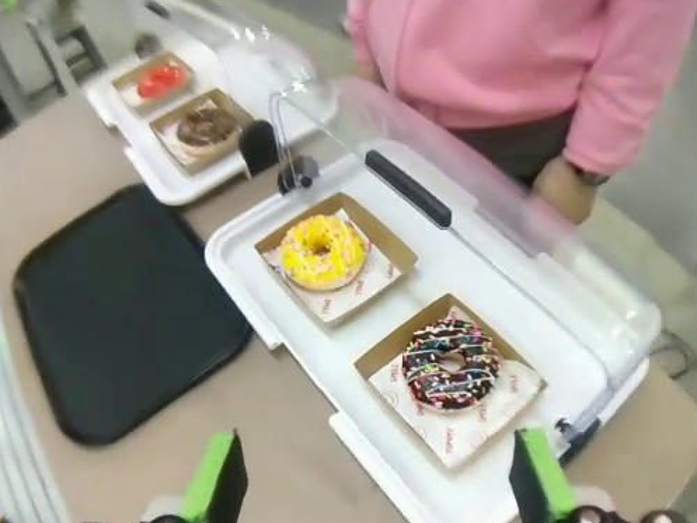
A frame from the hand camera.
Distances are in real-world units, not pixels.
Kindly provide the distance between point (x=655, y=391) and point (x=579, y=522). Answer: 42.2cm
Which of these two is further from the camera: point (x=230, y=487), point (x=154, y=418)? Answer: point (x=154, y=418)
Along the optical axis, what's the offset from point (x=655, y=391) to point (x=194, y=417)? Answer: 7.5cm
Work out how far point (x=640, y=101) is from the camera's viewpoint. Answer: 52.7cm
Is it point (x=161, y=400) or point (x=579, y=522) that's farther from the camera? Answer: point (x=161, y=400)
